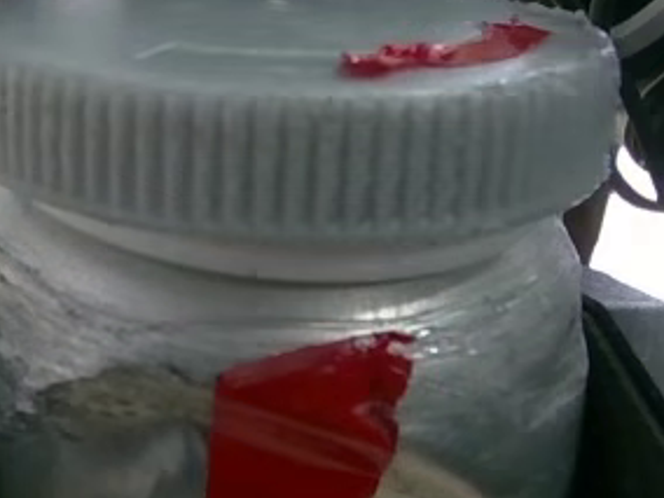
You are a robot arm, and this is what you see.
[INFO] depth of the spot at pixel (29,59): 59 mm
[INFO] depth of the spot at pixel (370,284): 63 mm
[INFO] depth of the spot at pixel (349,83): 57 mm
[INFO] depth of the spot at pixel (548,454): 73 mm
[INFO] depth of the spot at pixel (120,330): 62 mm
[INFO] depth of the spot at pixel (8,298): 66 mm
